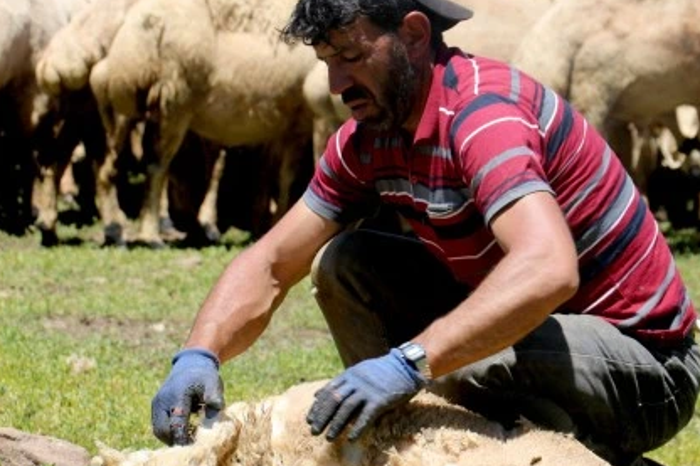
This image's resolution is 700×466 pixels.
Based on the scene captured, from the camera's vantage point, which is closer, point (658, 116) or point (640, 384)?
point (640, 384)

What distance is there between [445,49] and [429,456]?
3.66 ft

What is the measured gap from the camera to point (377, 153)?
5.56 m

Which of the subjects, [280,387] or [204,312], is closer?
[204,312]

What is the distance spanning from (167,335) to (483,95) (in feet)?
17.7

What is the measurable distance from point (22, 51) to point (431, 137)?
10.7 meters

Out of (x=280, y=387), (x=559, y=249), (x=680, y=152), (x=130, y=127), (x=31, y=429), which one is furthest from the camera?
(x=680, y=152)

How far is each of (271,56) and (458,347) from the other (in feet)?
33.6

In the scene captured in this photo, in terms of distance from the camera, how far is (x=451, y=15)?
5.39m

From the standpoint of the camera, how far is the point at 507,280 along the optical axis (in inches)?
195

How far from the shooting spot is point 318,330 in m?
11.1

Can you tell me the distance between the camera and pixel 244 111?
15164 mm

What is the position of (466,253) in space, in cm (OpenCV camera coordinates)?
(32, 5, 547)

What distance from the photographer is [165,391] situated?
17.3ft

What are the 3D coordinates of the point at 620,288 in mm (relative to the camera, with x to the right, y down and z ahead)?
(743, 153, 5573)

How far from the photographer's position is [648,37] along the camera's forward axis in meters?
14.6

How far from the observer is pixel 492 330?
4960 mm

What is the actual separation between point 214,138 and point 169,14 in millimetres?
1313

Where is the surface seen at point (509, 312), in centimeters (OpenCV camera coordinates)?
(39, 19, 494)

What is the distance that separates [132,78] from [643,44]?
12.0 feet

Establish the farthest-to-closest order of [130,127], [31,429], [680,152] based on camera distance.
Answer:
1. [680,152]
2. [130,127]
3. [31,429]

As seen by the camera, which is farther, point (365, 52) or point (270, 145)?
point (270, 145)

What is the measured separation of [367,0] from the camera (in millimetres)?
5302
